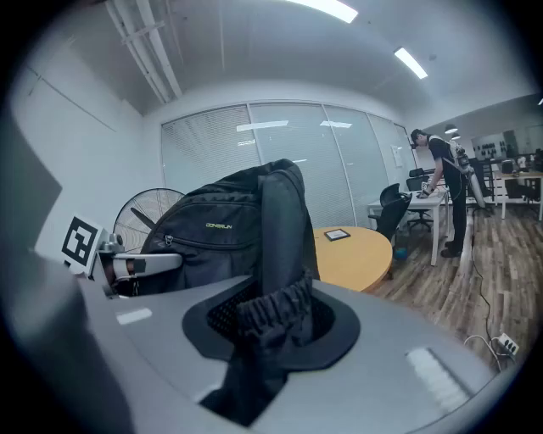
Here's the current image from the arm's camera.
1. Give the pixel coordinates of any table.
(352, 255)
